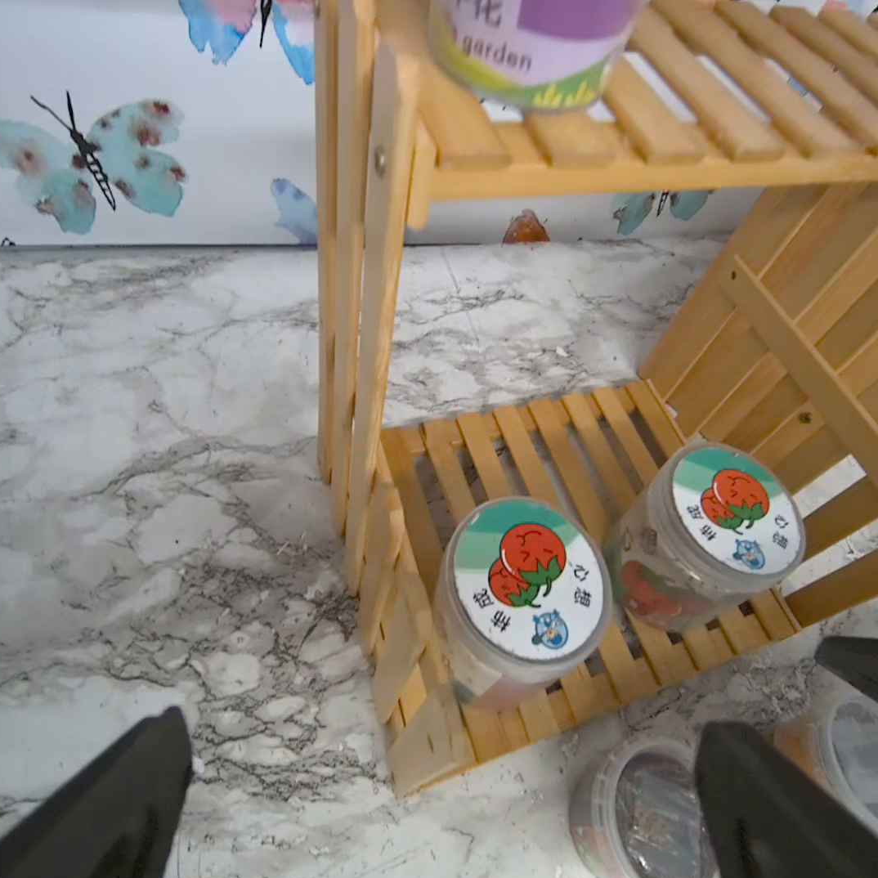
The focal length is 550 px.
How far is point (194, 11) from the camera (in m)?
0.385
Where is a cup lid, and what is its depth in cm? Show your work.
Pixel: (528, 565)
Opposite edges: (514, 497), (542, 662)
Span in pixels = sqrt((542 - 514)^2 + (662 - 497)^2) = 167 px
True span ≈ 7.5 cm
Depth = focal length * true span / span in pixels = 550 * 7.5 / 167 = 24.7 cm
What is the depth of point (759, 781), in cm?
7.8
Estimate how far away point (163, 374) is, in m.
0.412
